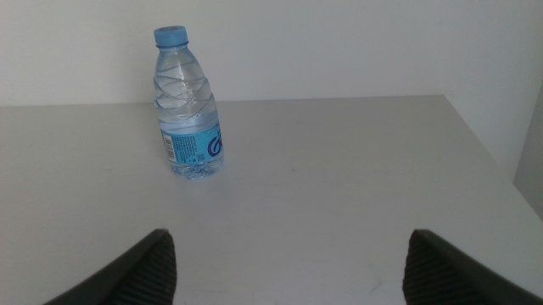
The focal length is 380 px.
Input: Compute the real length of the bottle.
Output: The span of the bottle along its longest direction is 17 cm.
Input: Let's figure out how wide the bottle is.
Output: The physical width of the bottle comes out to 6 cm.
Input: At what distance from the camera does the blue cap appear?
Output: The camera sees the blue cap at a depth of 37 cm.
Input: Tell me the distance between the camera and the bottle.
Output: By my estimate, the bottle is 39 cm from the camera.
